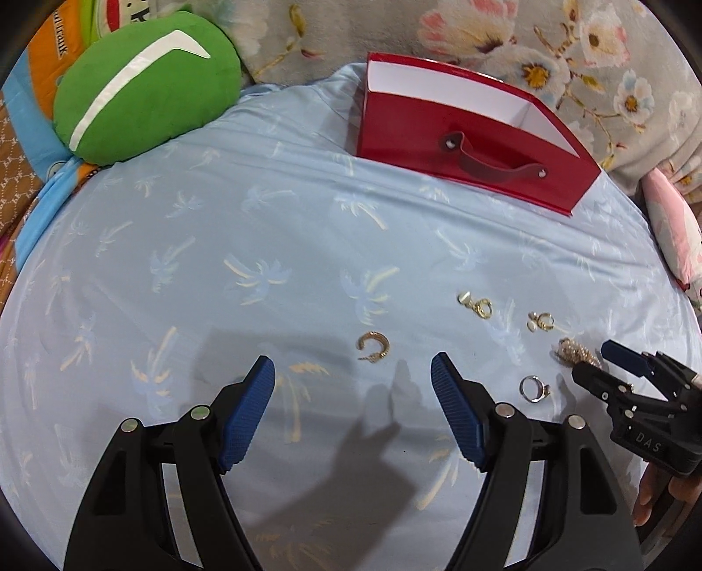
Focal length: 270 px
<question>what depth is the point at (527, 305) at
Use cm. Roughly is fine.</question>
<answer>19 cm</answer>
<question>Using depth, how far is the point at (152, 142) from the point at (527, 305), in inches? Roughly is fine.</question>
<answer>20 in</answer>
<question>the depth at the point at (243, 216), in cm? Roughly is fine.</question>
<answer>21 cm</answer>
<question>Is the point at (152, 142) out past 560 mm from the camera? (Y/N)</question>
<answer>N</answer>
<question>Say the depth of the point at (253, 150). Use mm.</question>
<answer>278 mm</answer>
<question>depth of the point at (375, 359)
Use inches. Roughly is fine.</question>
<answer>6 in</answer>
